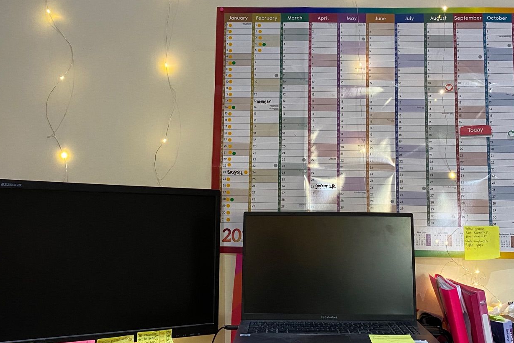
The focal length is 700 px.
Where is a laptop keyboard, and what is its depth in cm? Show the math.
Pixel: (330, 326)
Edge pixels: (248, 326), (417, 328)
Apparent span = sqrt((417 - 248)^2 + (328 - 326)^2) = 169 px
Actual span: about 32.3 cm
Depth = focal length * actual span / apparent span = 700 * 32.3 / 169 = 133.8 cm
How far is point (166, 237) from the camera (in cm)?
139.7
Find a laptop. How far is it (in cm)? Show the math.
Pixel: (327, 280)
Edge pixels: (241, 283), (414, 278)
Apparent span = sqrt((414 - 241)^2 + (283 - 278)^2) = 173 px
Actual span: about 34.6 cm
Depth = focal length * actual span / apparent span = 700 * 34.6 / 173 = 140.0 cm
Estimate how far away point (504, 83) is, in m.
1.573
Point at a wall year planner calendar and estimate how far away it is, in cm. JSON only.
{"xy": [404, 121], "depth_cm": 156.5}
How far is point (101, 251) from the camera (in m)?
1.340
